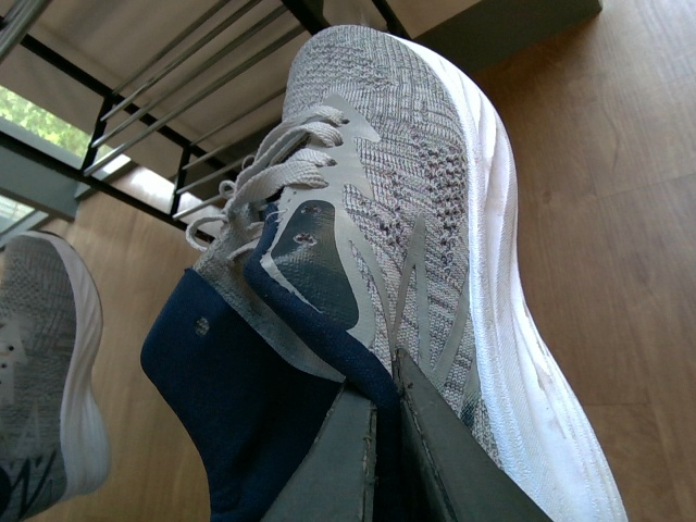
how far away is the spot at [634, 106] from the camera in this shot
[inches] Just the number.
22.9
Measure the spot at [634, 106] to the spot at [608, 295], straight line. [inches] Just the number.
10.5
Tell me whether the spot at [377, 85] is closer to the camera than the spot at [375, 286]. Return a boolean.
False
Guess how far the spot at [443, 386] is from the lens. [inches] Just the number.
4.5
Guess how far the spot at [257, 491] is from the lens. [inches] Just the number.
5.0
